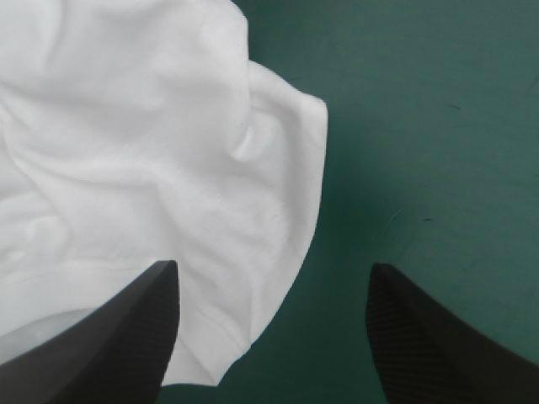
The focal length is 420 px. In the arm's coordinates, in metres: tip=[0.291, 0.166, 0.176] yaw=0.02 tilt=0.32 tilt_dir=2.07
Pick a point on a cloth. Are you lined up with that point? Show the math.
Cloth: at (152, 145)
Where the gripper would land: (297, 233)
Gap right in the picture ≈ -0.076 m
Gap up in the picture ≈ 0.044 m
Picture right, in the arm's axes = (cos(yaw), sin(yaw)) = (cos(0.02), sin(0.02)) = (1.000, 0.020)
Picture up, in the arm's axes = (-sin(yaw), cos(yaw)) = (-0.020, 1.000)
Move = gap right × picture right + gap up × picture up = -0.076 × (1.000, 0.020) + 0.044 × (-0.020, 1.000) = (-0.077, 0.042) m
New position = tip + move = (0.291, 0.166) + (-0.077, 0.042) = (0.214, 0.208) m
Length of the move = √((-0.077)² + 0.042²) = 0.088 m
Lined up (within 0.02 m)? 0.088 ≥ 0.02, so no
